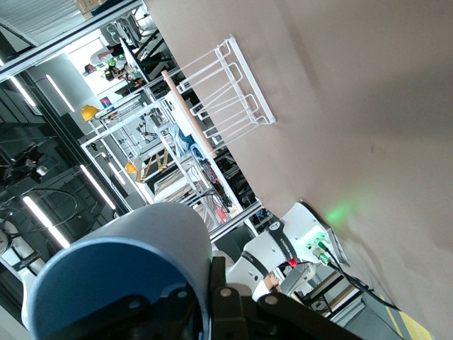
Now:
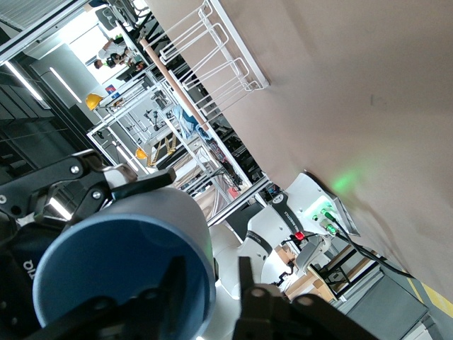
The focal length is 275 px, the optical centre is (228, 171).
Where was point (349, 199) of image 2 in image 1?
[342, 231]
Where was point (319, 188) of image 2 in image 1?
[314, 218]
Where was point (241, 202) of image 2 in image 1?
[232, 226]
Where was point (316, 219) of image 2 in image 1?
[309, 247]
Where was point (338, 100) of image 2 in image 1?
[341, 144]
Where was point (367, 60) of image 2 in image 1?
[371, 116]
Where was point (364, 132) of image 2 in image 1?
[363, 174]
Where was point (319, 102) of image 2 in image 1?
[323, 142]
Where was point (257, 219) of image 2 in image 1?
[253, 244]
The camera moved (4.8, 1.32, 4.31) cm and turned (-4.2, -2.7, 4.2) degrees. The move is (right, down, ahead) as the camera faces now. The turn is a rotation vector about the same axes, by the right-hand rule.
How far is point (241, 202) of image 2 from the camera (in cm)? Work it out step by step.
Match in image 1: (232, 226)
Lens distortion: small
Without the rotation = (232, 226) rotated by (4.2, 2.7, -4.2) degrees = (248, 205)
Shift in x = 248 - 241 = 7 px, too small to triangulate
Depth by eye: about 159.5 cm
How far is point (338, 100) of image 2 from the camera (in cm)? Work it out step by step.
Match in image 1: (341, 144)
Lens distortion: small
Without the rotation = (341, 144) rotated by (4.2, 2.7, -4.2) degrees = (355, 114)
Shift in x = 355 - 338 = 17 px
Pixels from centre = 355 - 228 = 127 px
Depth = (focal length * move right - pixels from centre * move ahead) / shift = (275 * 4.8 - 127 * 4.31) / 17 = (1320 - 547.37) / 17 = 772.63 / 17 = 45.4 cm
